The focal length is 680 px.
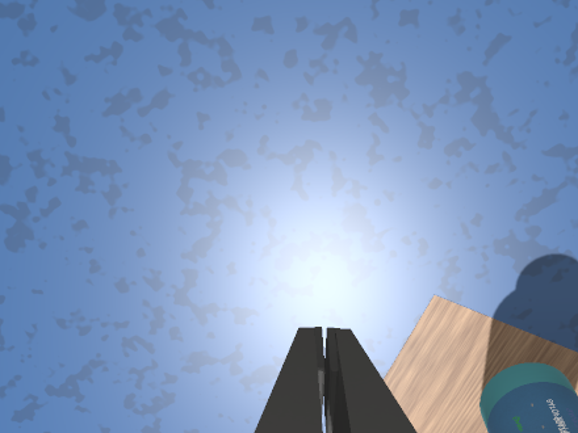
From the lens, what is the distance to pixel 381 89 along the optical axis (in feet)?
0.91

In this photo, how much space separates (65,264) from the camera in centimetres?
31.1

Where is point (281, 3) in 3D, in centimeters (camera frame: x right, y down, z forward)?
(-0.3, -8.4, 26.3)

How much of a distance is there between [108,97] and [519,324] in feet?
0.71

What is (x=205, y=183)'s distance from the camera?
0.967ft

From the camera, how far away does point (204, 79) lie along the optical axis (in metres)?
0.28

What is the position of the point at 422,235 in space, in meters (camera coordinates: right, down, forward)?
(0.060, 0.009, 0.305)

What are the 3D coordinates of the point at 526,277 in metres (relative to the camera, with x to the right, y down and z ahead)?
(0.110, 0.028, 0.313)

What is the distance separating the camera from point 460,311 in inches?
12.63

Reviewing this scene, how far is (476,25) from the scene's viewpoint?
0.874 ft

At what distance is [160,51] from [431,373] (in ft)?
0.65

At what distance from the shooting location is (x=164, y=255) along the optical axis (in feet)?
1.01

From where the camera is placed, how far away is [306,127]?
284 millimetres

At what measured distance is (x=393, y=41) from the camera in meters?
0.27
